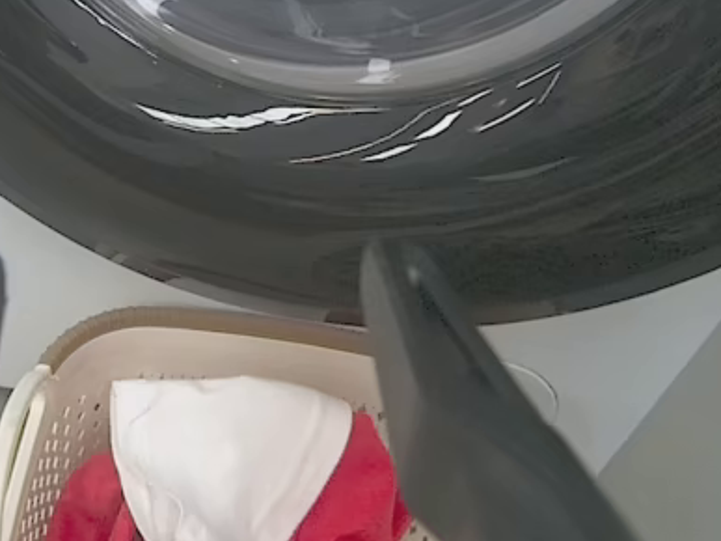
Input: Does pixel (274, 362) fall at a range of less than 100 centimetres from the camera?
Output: Yes.
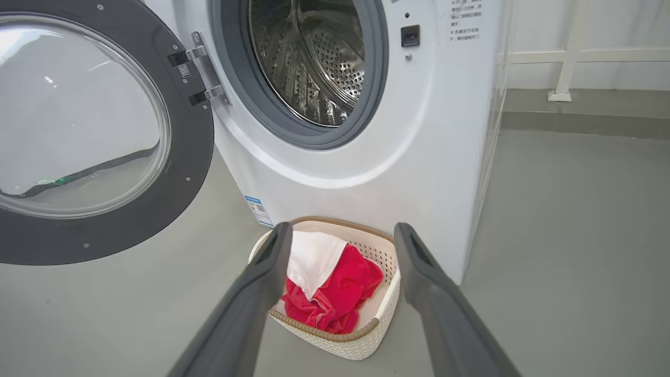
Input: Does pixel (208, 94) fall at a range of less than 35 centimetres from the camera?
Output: No.
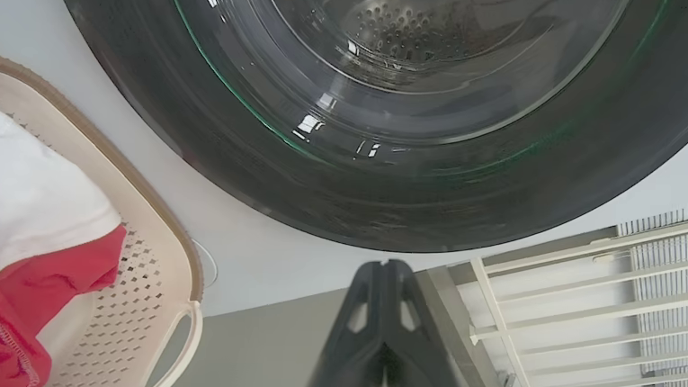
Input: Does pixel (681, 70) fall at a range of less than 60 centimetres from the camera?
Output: Yes.
